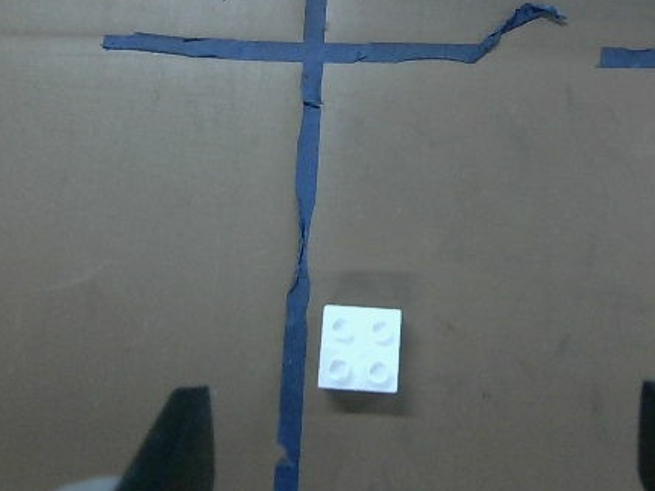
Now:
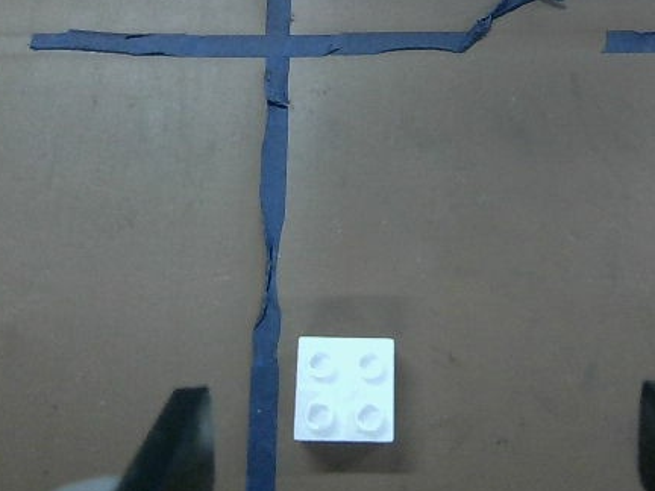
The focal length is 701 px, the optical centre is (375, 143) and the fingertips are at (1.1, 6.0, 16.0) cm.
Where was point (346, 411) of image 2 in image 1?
[360, 366]
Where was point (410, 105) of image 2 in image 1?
[425, 109]
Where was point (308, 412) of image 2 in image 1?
[330, 366]
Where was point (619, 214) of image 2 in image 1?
[599, 211]
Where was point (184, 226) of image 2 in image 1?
[232, 207]
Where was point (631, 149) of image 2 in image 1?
[614, 155]
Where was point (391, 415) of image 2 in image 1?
[396, 371]
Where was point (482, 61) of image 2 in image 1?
[490, 71]
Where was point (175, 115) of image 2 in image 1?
[225, 111]
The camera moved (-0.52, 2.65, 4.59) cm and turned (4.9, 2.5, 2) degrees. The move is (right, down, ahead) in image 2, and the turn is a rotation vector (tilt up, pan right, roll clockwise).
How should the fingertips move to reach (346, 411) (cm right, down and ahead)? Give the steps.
Same point in image 1: (360, 366)
Lens distortion: small
Without the rotation = (360, 366) rotated by (-4.9, -2.5, -2) degrees = (338, 435)
Shift in y = 435 − 411 = 24 px
Pixels from centre = 435 − 143 = 292 px
Depth = (focal length × move down − pixels from centre × move ahead) ÷ shift = (701 × 2.65 − 292 × 4.59) ÷ 24 = (1857.65 − 1340.28) ÷ 24 = 517.37 ÷ 24 = 21.6 cm
Right of the camera = (x − centre x) × depth ÷ focal length = (346 − 375) × 21.6 ÷ 701 = -0.9 cm
Down from the camera = (y − centre y) × depth ÷ focal length = (411 − 143) × 21.6 ÷ 701 = 8.3 cm
Offset = (right, down, depth) − fingertips = (-0.9, 8.3, 21.6) − (1.1, 6.0, 16.0) = (-2.0, 2.3, 5.6) cm
Between the fingers? no
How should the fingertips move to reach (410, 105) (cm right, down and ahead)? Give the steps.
Same point in image 1: (425, 109)
Lens distortion: small
Without the rotation = (425, 109) rotated by (-4.9, -2.5, -2) degrees = (394, 168)
Shift in y = 168 − 105 = 63 px
Pixels from centre = 168 − 143 = 25 px
Depth = (focal length × move down − pixels from centre × move ahead) ÷ shift = (701 × 2.65 − 25 × 4.59) ÷ 63 = (1857.65 − 114.75) ÷ 63 = 1742.9 ÷ 63 = 27.7 cm
Right of the camera = (x − centre x) × depth ÷ focal length = (410 − 375) × 27.7 ÷ 701 = 1.4 cm
Down from the camera = (y − centre y) × depth ÷ focal length = (105 − 143) × 27.7 ÷ 701 = -1.5 cm
Offset = (right, down, depth) − fingertips = (1.4, -1.5, 27.7) − (1.1, 6.0, 16.0) = (0.3, -7.5, 11.7) cm
Between the fingers? no
